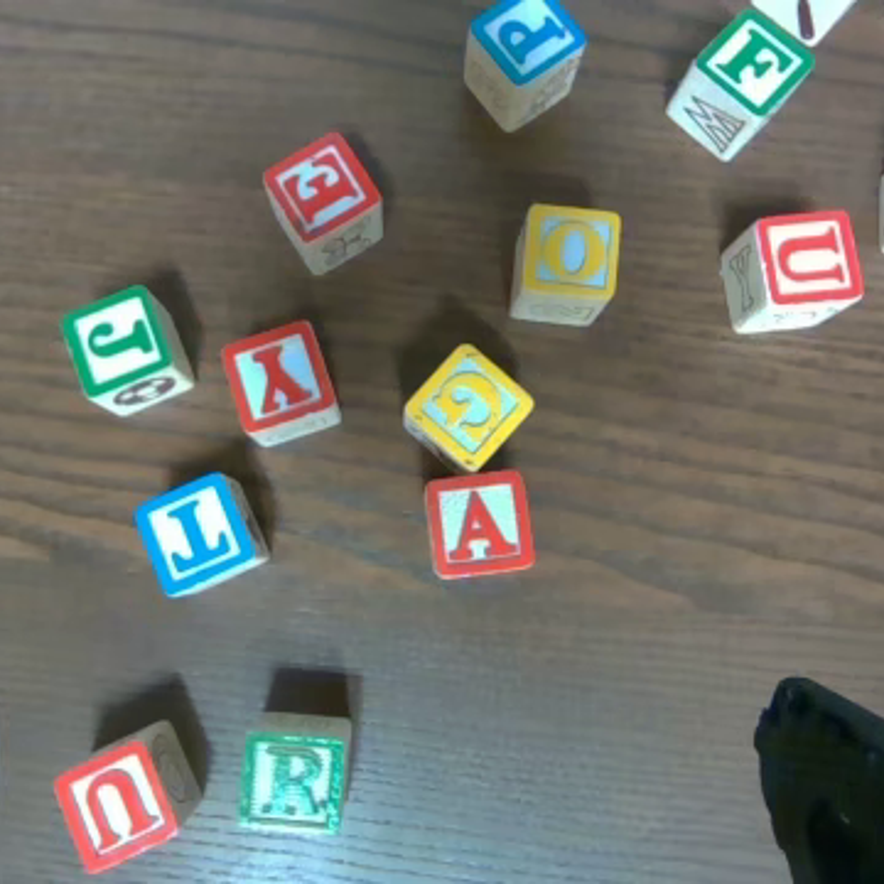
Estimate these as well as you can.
Query: What two moves in the plane normal to the approach direction would put the TCP in line with the red-lettered cube at pixel [322, 192]? Reply in plain English.
Result: To aim the arm at the red-lettered cube at pixel [322, 192], jog it 1.5 centimetres left and 3.1 centimetres up.
Query: Should the end effector go left or right so it's aligned with the yellow-topped cube at pixel [470, 406]? Reply in plain English.
Result: To bring the tool in line with the yellow-topped cube at pixel [470, 406], nudge it right.
Query: How far does the TCP still need to travel forward to reach the level of the yellow-topped cube at pixel [470, 406]? Reply in plain English.
Result: Looking down the gripper's axis, the fingertips are behind the yellow-topped cube at pixel [470, 406] by 15.7 centimetres.
Query: Quick one: depth of the red-lettered cube at pixel [322, 192]? Reply in plain English.
Result: The depth of the red-lettered cube at pixel [322, 192] is 25.9 centimetres.
